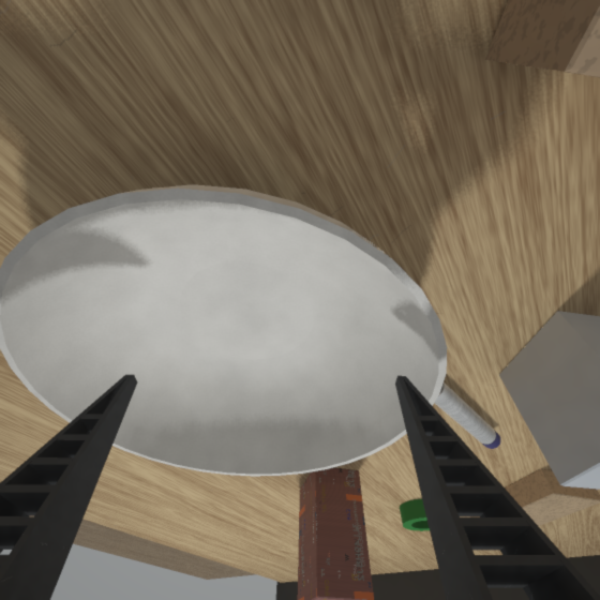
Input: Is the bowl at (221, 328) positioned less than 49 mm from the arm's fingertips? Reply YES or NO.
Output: NO
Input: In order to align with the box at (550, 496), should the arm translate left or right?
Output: right
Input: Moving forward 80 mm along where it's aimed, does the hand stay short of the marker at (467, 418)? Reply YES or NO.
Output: NO
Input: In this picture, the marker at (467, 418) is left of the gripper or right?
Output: right
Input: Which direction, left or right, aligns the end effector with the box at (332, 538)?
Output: right
